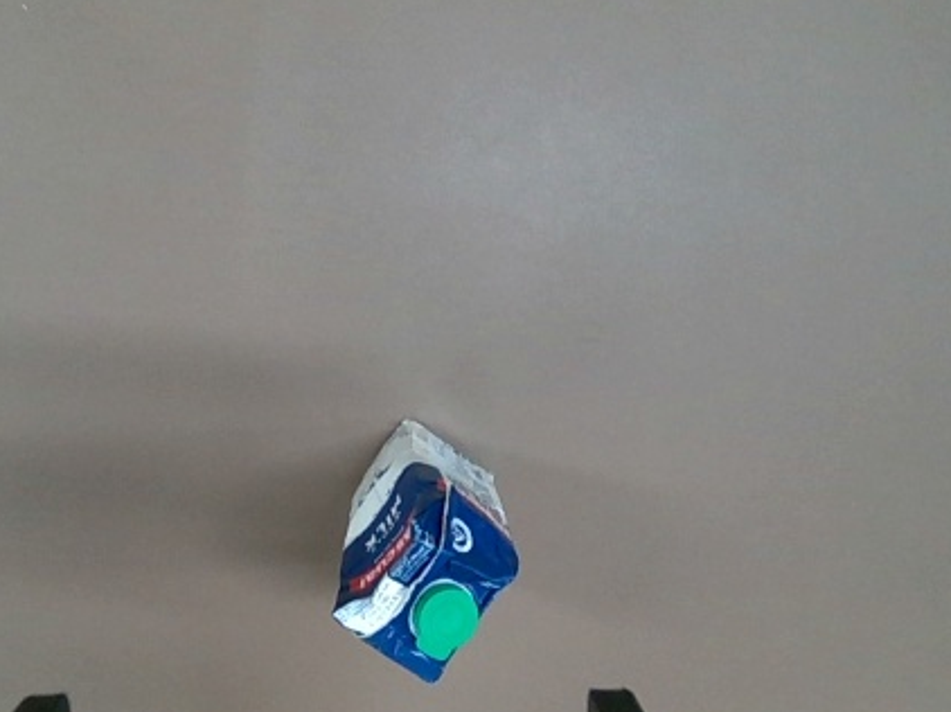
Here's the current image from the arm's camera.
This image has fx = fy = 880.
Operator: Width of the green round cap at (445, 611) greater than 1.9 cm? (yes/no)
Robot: Yes.
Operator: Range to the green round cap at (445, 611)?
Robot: 0.420 m from the camera.
